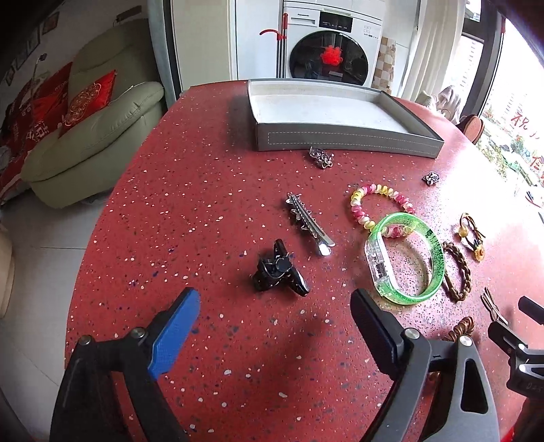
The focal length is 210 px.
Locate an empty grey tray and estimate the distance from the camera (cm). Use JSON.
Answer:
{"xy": [343, 139], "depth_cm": 22.4}

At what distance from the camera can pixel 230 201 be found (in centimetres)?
18.6

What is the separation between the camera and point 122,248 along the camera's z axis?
0.515 feet

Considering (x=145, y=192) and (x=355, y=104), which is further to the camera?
(x=355, y=104)

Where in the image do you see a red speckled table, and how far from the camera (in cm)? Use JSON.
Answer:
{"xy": [211, 211], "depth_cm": 18.0}

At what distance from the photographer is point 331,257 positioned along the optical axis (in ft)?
0.511

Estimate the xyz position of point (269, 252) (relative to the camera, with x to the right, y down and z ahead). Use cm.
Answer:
(-0.4, 1.5, 15.7)

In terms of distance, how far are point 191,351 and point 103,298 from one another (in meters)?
0.095

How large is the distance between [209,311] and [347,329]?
0.309 feet

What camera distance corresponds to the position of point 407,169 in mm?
228

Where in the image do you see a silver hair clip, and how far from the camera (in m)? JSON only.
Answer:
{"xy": [307, 221], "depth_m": 0.165}

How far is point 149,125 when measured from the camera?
0.744 metres

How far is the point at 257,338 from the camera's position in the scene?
122 mm

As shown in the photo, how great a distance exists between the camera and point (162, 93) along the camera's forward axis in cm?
78.8

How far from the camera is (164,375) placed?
10.3 centimetres

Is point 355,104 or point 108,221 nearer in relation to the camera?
point 108,221

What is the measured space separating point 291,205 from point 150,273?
0.132 m

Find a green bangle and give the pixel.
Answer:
[404,258]

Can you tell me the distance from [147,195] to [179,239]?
3.12 inches

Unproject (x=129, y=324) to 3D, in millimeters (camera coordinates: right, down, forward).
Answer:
(-110, 70, 121)

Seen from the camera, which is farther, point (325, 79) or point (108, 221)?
point (325, 79)

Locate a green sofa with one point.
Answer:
[95,135]

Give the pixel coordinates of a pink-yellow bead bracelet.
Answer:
[377, 201]
